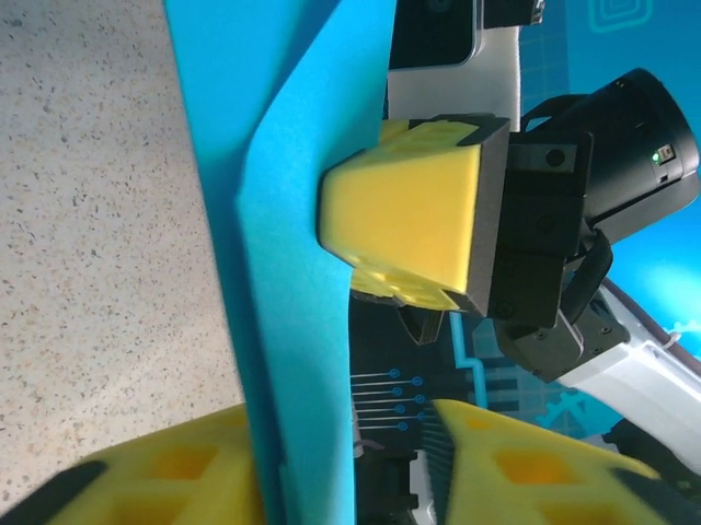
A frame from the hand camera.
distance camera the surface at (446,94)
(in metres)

0.154 m.

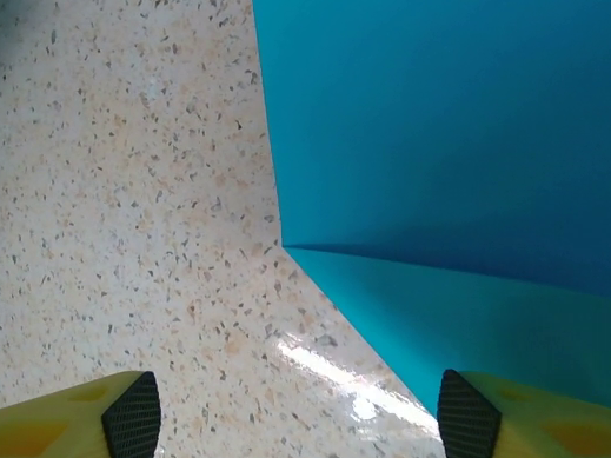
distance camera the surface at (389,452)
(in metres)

0.131 m.

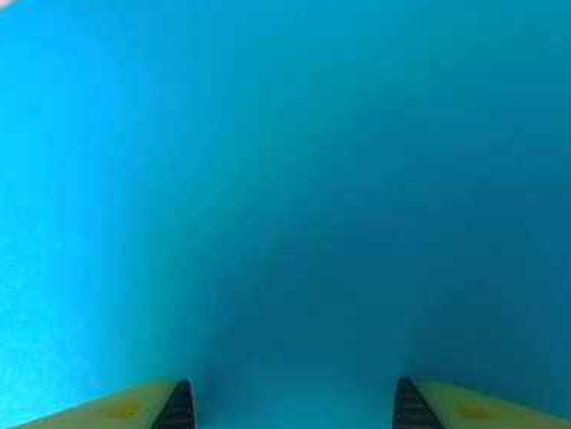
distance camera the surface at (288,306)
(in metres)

0.093 m.

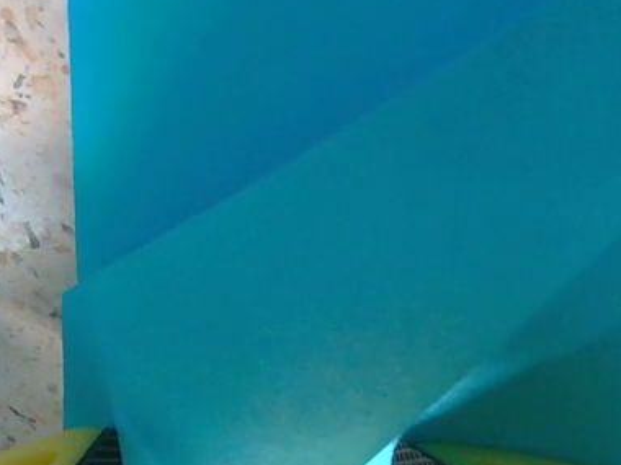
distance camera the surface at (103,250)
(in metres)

0.091 m.

